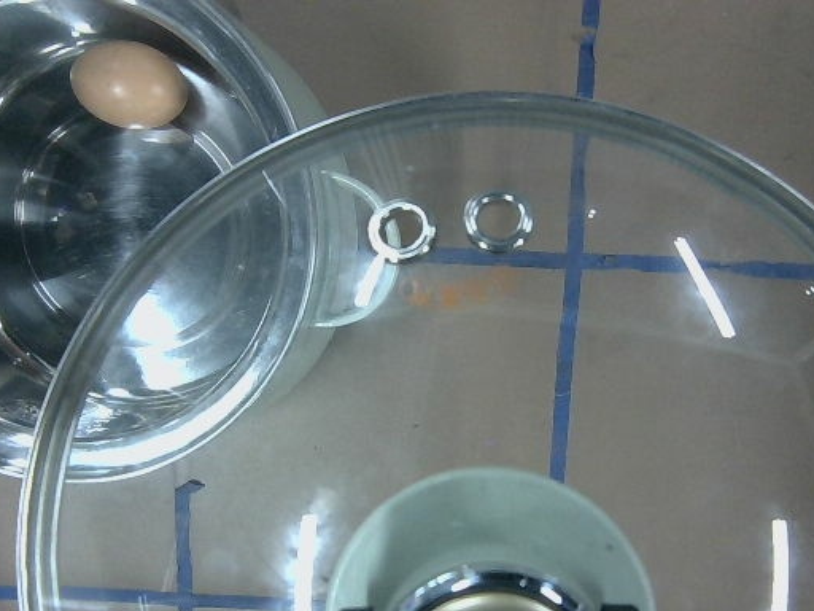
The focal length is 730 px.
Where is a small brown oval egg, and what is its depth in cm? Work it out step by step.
Pixel: (126, 83)
Edges: (72, 85), (186, 85)
Span in pixels = 186 - 72 = 114 px
Real span ~ 5.7 cm
Distance = focal length * real span / span in pixels = 730 * 5.7 / 114 = 36.5 cm
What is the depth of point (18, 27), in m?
0.341
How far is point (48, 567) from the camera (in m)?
0.196
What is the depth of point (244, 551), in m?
0.474
